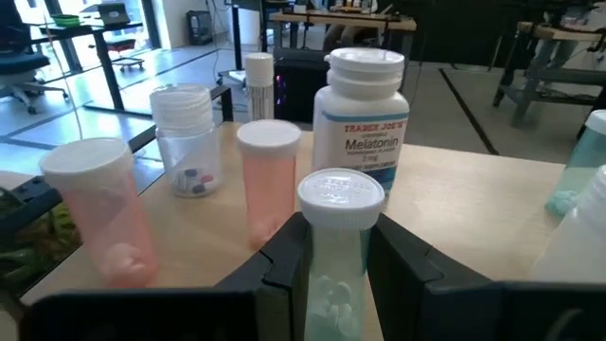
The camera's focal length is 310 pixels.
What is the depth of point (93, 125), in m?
2.468
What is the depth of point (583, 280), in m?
0.120
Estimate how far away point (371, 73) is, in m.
0.150
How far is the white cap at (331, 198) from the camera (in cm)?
9.2
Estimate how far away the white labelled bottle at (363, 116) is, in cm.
17.0
